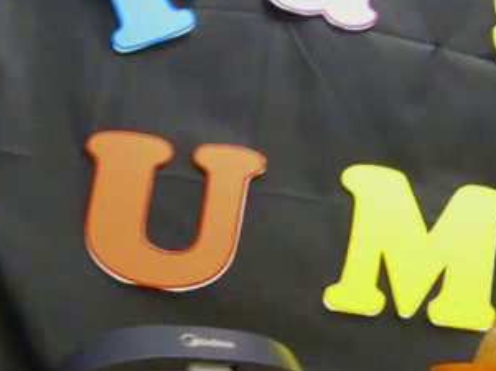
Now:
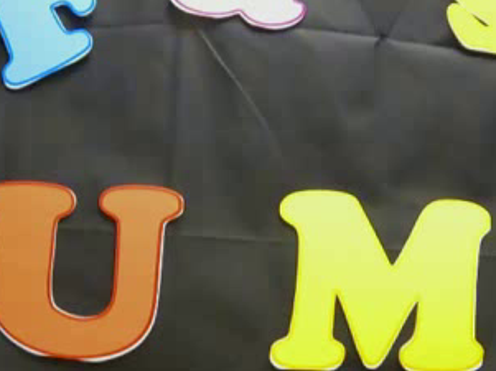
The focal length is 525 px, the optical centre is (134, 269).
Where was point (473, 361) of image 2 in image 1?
[487, 322]
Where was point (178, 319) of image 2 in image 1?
[251, 259]
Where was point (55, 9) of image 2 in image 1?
out of view
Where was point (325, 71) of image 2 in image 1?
[388, 69]
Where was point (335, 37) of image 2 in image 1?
[399, 41]
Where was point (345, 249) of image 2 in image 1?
[392, 217]
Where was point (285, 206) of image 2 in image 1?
[347, 176]
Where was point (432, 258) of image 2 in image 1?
[461, 232]
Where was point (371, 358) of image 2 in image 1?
[405, 309]
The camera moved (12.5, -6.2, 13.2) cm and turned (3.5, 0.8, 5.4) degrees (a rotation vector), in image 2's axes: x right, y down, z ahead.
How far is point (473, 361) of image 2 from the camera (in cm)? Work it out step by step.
In image 1: (487, 322)
Lens distortion: too large to triangulate
Estimated depth ~ 65.4 cm
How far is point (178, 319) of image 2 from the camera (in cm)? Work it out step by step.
In image 1: (251, 259)
Lens distortion: too large to triangulate
Estimated depth ~ 75.5 cm
